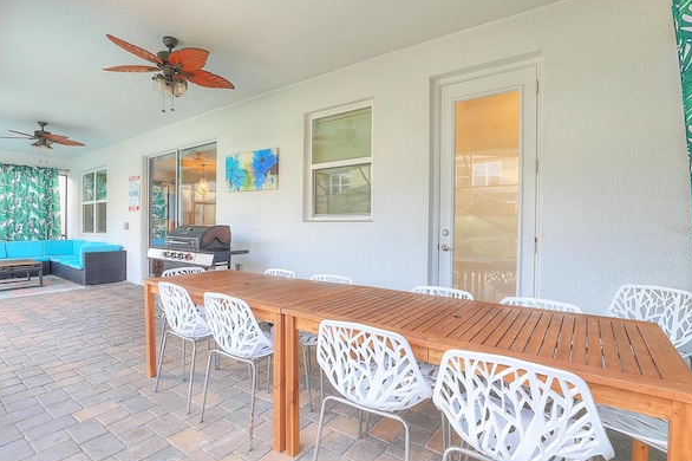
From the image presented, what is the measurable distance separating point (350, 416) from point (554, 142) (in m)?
2.34

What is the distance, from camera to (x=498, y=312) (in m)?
1.68

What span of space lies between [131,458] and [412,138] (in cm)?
289

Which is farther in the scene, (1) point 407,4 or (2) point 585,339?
(1) point 407,4

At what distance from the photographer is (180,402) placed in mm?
2131

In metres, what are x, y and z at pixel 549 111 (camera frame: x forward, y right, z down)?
(2.47, 1.47, -0.86)

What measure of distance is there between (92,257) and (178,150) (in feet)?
8.30

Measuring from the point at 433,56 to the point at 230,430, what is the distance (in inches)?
123

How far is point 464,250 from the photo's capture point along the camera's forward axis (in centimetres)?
290

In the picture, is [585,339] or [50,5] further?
[50,5]

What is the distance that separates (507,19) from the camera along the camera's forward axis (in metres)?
2.58

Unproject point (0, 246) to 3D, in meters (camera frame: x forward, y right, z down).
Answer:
(6.26, -6.65, 0.31)

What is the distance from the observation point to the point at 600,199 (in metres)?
2.32

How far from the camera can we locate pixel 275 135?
3.97 metres

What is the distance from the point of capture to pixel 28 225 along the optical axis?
717 centimetres

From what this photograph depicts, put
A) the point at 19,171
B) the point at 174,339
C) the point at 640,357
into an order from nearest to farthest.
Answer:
the point at 640,357 < the point at 174,339 < the point at 19,171

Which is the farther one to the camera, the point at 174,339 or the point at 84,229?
the point at 84,229

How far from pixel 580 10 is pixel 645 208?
1.42m

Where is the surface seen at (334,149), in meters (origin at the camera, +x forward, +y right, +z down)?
(3.63, -0.13, -0.88)

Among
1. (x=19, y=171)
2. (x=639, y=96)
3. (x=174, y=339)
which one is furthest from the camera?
(x=19, y=171)

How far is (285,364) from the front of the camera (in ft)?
5.55

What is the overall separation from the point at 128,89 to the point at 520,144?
419 cm

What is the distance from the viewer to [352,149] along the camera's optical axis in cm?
350
